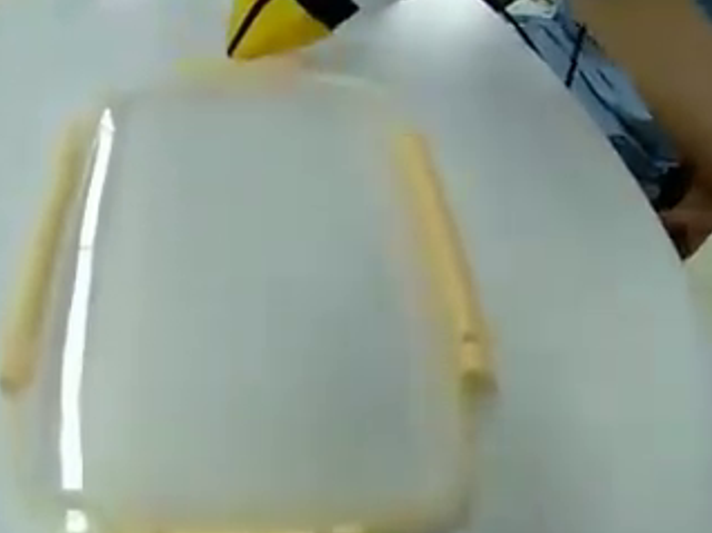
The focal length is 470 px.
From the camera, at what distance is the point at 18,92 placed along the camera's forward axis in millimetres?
204

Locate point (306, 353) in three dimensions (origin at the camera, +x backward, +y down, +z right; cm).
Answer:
(-14.5, 2.7, -1.5)

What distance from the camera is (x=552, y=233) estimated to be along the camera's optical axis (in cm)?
20.1

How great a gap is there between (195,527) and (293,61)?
0.229 m

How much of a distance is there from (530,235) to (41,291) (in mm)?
196

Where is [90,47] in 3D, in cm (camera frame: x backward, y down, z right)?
(-23.5, -14.3, -15.1)

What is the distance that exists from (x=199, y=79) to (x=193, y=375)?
0.161 meters

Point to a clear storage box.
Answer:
(248, 304)

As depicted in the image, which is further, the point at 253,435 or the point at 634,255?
the point at 634,255

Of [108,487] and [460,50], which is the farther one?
[460,50]

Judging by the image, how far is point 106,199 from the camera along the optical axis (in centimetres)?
16.7

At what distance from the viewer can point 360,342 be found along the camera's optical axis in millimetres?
151

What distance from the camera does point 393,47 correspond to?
10.67 inches

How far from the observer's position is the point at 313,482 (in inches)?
4.83

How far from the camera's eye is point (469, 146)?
22.4 centimetres

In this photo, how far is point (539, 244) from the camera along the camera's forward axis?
7.67 inches

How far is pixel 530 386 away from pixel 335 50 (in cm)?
20.7

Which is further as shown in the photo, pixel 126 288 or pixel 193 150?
pixel 193 150
